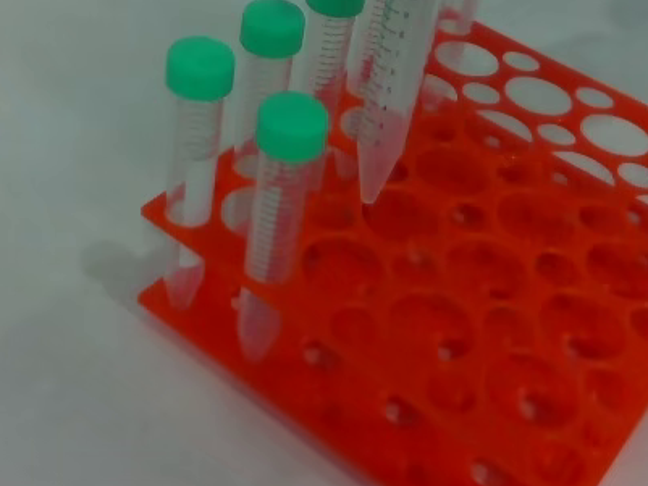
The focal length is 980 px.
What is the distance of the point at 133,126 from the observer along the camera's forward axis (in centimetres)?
44.1

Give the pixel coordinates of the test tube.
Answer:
(399, 31)

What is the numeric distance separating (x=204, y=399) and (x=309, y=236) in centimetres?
6.8

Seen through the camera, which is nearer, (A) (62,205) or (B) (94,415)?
(B) (94,415)

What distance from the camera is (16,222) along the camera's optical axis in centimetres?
38.8

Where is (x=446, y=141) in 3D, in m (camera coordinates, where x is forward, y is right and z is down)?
(0.404, 0.050, -0.042)

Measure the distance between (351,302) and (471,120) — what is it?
13.7 centimetres

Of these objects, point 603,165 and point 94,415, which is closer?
point 94,415

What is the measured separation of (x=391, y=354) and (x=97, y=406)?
0.342 feet

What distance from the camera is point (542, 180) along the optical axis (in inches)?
15.59

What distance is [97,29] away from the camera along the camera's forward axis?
1.609 feet

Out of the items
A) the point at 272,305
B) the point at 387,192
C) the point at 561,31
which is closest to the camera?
the point at 272,305

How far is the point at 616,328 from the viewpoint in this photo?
34.1cm

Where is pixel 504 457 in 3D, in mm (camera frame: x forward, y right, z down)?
(287, 51, 61)

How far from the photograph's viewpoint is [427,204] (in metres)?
0.362

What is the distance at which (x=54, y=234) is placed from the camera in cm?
38.6

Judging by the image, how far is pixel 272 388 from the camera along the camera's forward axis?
0.340 m

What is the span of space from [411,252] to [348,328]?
4.7 cm
